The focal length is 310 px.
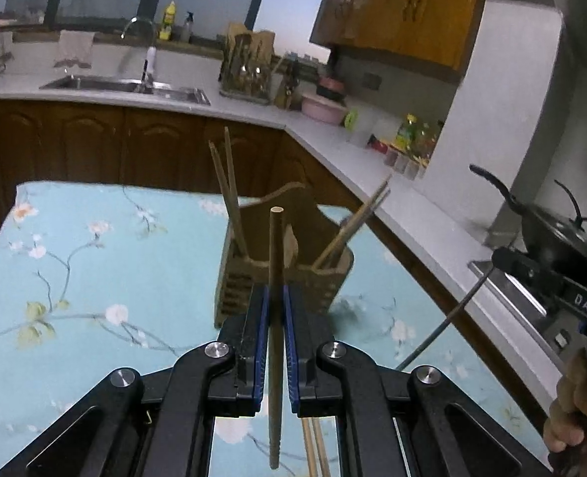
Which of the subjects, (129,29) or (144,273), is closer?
(144,273)

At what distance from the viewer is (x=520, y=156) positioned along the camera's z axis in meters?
0.683

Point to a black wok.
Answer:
(561, 245)

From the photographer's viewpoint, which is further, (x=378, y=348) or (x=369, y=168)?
(x=369, y=168)

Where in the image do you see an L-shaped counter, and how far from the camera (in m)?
(412,205), 0.884 m

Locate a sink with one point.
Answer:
(128, 86)

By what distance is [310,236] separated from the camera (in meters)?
0.398

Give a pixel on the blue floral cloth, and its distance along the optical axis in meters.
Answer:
(54, 285), 0.317 meters

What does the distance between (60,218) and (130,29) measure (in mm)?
1492

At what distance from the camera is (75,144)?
101.9 centimetres

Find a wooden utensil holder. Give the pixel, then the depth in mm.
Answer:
[238,285], 344 mm

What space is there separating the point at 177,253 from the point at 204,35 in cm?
167.9

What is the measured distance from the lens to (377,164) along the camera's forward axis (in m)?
1.179

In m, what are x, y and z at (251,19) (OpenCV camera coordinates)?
(-0.247, -1.378, 1.567)

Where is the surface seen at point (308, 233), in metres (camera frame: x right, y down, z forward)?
(0.019, -0.006, 0.396)

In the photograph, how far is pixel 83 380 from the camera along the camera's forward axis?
0.242 meters

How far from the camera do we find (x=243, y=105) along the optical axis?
1.468m

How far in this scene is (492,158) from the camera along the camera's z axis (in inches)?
30.44

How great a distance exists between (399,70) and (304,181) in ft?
2.927

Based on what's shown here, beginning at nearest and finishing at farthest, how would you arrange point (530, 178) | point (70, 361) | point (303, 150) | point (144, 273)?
point (70, 361), point (144, 273), point (530, 178), point (303, 150)

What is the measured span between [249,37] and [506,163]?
134.5cm

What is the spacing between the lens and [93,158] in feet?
3.580
